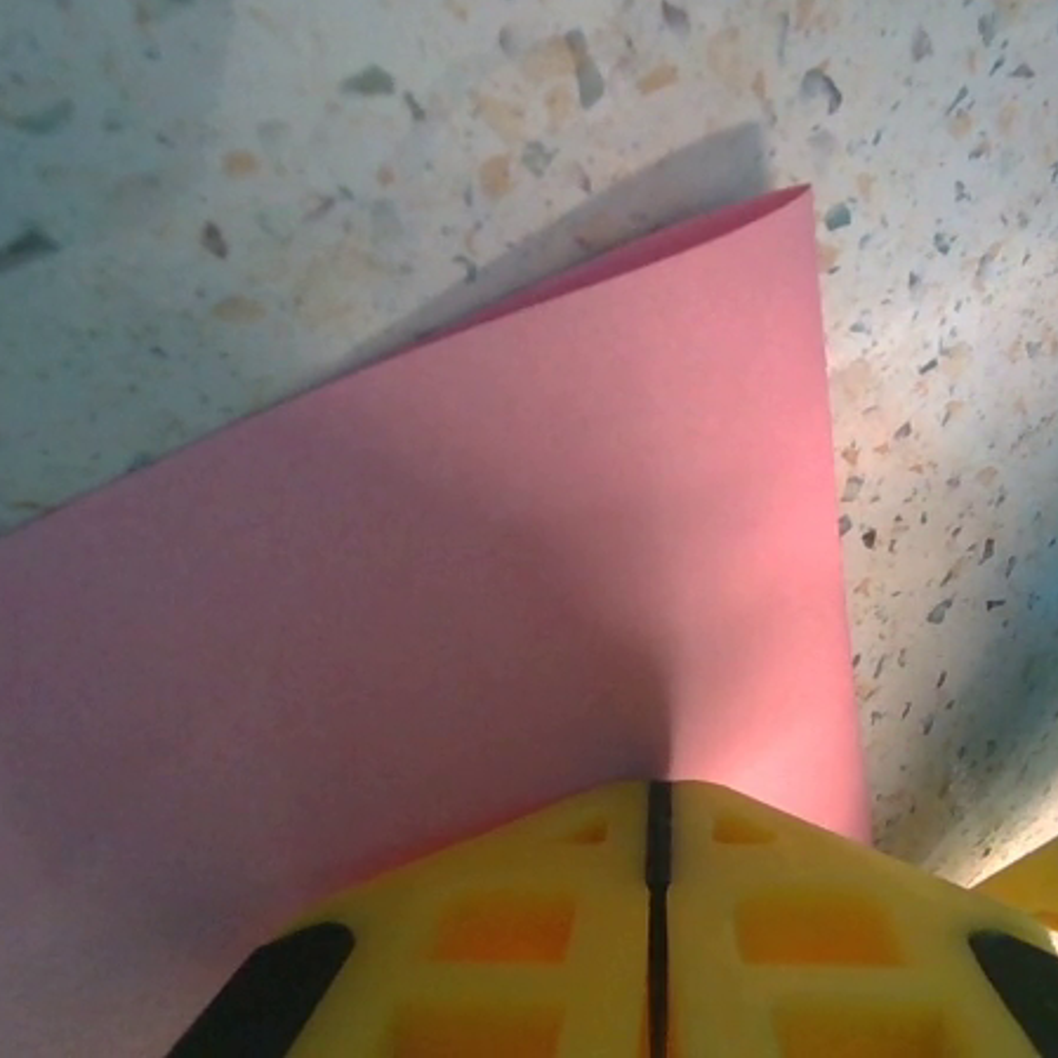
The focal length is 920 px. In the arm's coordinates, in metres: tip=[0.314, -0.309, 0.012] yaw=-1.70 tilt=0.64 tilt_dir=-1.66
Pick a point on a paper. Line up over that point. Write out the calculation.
Paper: pixel (411, 587)
Spot straight below the gripper: (651, 821)
Gap right in the image ≈ -0.022 m
Gap up in the image ≈ 0.036 m
Image right, in the arm's axes = (cos(yaw), sin(yaw)) = (cos(-1.70), sin(-1.70)) = (-0.129, -0.992)
Image up, in the arm's axes = (-sin(yaw), cos(yaw)) = (0.992, -0.129)
Move = gap right × image right + gap up × image up = -0.022 × (-0.129, -0.992) + 0.036 × (0.992, -0.129) = (0.039, 0.017) m
Goal = tip + move = (0.314, -0.309) + (0.039, 0.017) = (0.353, -0.292) m
Distance to move = √(0.039² + 0.017²) = 0.043 m
Lined up to begin with (within 0.02 m)? 0.043 ≥ 0.02, so no
